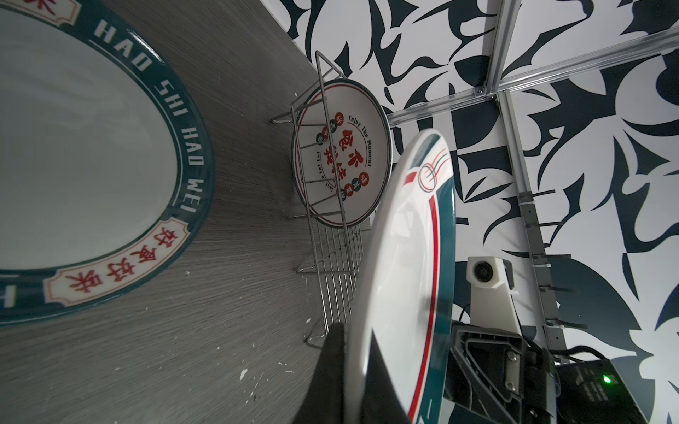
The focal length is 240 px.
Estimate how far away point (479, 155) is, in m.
0.732
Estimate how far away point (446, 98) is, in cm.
77.1
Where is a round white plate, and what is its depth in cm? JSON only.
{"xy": [359, 131], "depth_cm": 33.6}
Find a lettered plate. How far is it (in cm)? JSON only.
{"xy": [107, 165], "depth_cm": 17.7}
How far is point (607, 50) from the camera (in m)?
0.613
